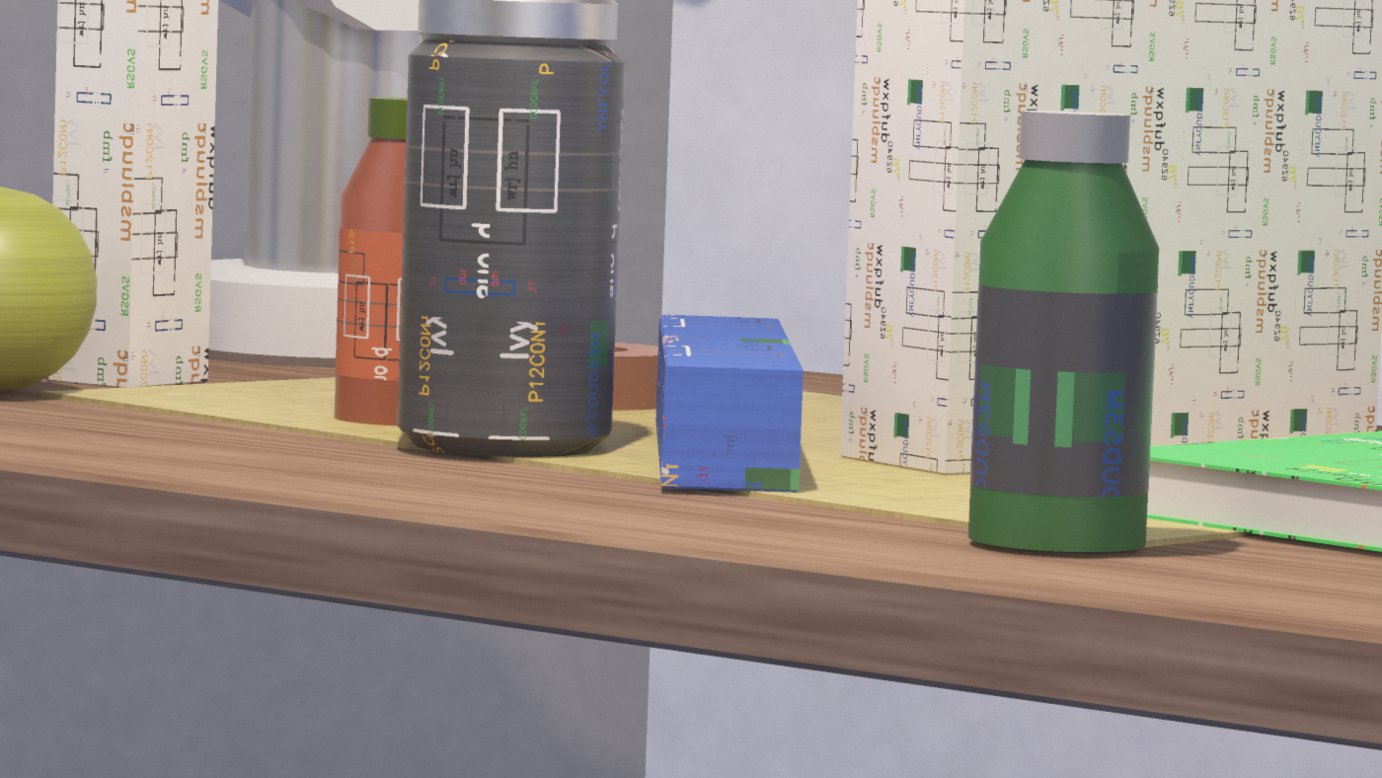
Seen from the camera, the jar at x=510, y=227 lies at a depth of 1.41m.
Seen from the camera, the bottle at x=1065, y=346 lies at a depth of 1.22m.
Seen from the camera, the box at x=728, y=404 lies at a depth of 1.34m.
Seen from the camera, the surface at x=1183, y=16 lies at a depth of 1.45m.
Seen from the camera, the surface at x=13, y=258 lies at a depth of 1.54m.
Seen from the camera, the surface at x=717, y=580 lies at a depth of 1.21m.
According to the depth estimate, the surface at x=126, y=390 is 1.60m from the camera.
